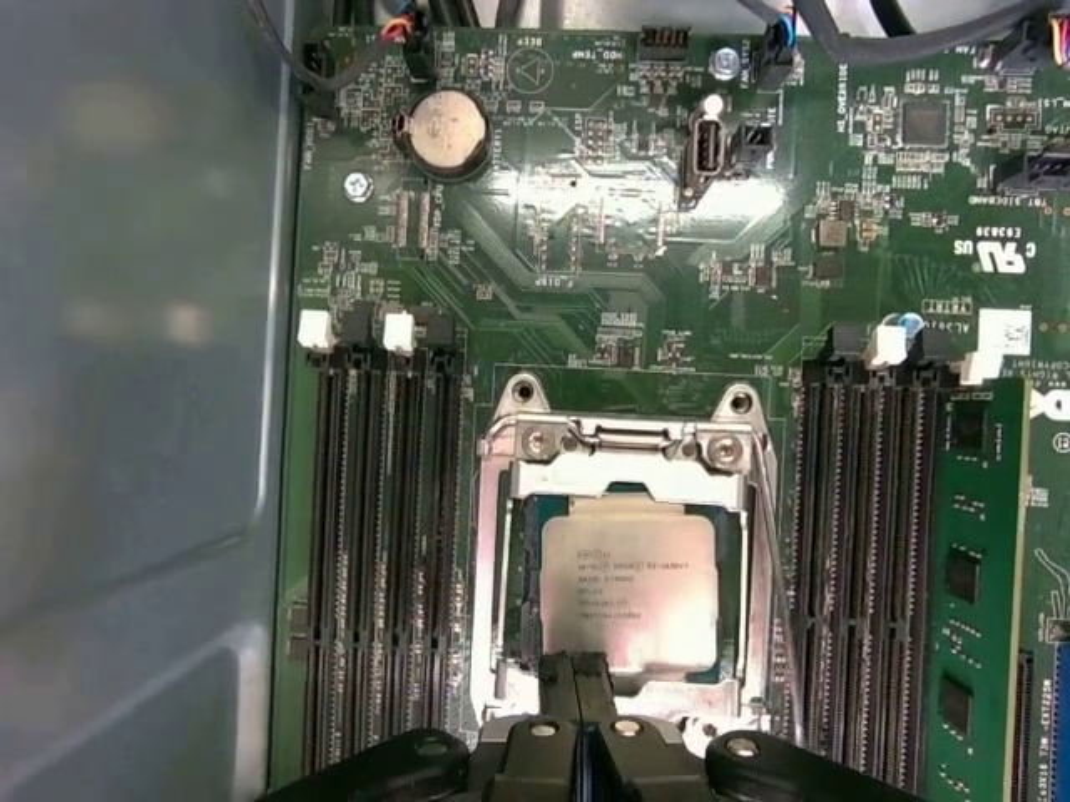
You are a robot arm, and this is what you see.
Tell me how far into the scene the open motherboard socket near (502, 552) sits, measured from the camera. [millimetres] 170 mm
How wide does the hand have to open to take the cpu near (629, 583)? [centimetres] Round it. 4 cm
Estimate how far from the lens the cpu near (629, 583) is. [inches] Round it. 6 in
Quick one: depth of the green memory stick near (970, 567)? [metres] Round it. 0.15 m
